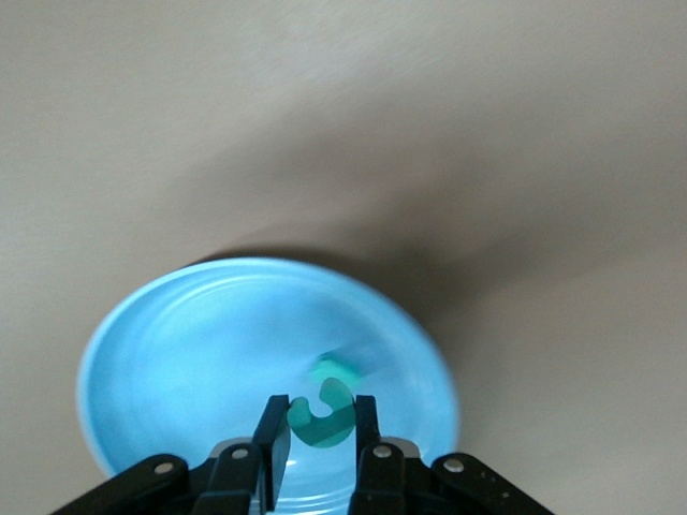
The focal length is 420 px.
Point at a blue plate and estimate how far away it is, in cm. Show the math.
Position in the image: (185, 364)
Edges: (80, 370), (439, 355)
Apparent span = √((439 - 80)² + (370 - 355)²) = 359 px
Actual span ≈ 18.1 cm
Distance = focal length · actual span / apparent span = 420 · 18.1 / 359 = 21.2 cm
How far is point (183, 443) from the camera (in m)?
0.247
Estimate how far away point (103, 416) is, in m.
0.229
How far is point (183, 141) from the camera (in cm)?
19.3
